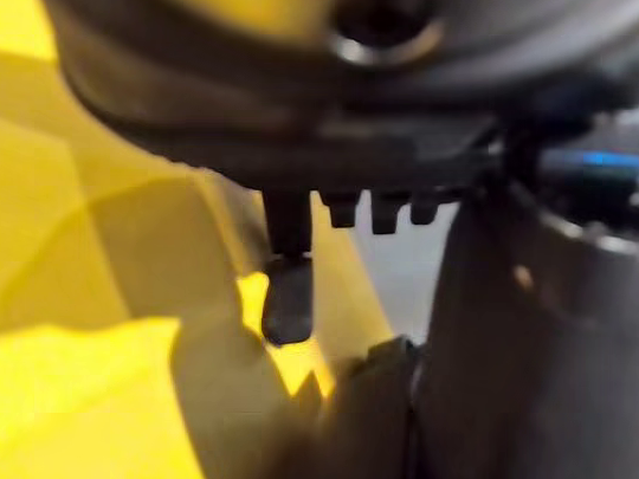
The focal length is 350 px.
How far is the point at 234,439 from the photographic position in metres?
0.085

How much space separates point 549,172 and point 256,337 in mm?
90

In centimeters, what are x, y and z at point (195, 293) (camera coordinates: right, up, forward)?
(-3.1, -1.4, 9.3)

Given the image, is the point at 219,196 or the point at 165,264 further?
the point at 219,196

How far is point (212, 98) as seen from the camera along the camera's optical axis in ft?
0.163

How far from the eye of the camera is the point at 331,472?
82mm

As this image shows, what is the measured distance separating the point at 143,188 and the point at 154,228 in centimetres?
1.1

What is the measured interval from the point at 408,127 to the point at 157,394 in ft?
0.225

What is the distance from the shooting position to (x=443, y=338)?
0.191ft

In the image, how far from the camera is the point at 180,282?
0.297ft

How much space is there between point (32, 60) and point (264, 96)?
0.063 meters

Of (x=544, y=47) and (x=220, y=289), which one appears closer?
(x=544, y=47)

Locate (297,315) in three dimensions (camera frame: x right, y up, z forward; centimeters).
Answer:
(-0.7, -2.5, 11.5)

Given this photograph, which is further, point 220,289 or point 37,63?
point 220,289

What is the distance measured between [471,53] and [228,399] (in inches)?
3.45

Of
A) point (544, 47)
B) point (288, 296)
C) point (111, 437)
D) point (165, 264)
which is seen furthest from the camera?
point (288, 296)

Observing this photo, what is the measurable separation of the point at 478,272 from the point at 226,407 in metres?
0.069

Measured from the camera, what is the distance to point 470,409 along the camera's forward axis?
0.174ft

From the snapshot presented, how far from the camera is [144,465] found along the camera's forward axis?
0.211ft

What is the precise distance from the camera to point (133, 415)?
2.62 inches

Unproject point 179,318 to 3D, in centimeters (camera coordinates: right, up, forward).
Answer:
(-3.3, -1.9, 8.5)

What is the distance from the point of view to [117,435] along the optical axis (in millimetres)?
63

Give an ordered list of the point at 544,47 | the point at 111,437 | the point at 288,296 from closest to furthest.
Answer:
1. the point at 544,47
2. the point at 111,437
3. the point at 288,296
